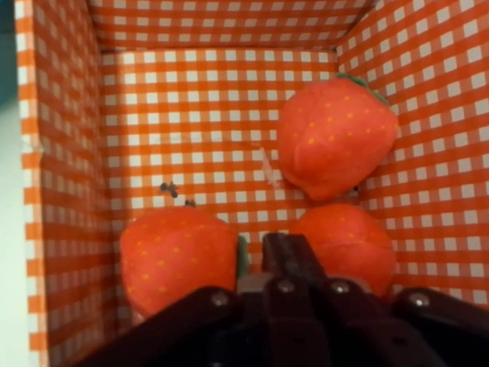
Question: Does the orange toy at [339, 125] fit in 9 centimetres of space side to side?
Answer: yep

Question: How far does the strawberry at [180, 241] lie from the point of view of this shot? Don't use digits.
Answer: nineteen centimetres

